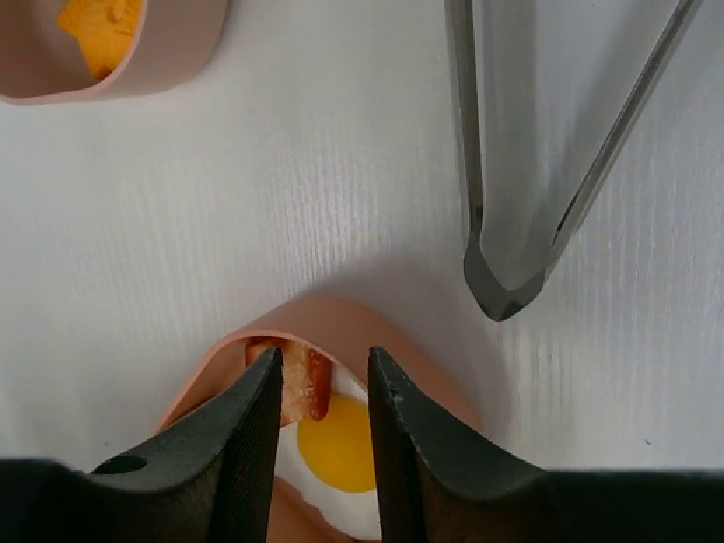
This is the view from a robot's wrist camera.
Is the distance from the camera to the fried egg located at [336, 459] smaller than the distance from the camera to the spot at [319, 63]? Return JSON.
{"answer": false}
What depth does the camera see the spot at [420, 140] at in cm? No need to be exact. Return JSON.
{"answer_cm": 17}
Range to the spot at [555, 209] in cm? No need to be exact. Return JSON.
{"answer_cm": 16}
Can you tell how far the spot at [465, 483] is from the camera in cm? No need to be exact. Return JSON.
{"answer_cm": 6}
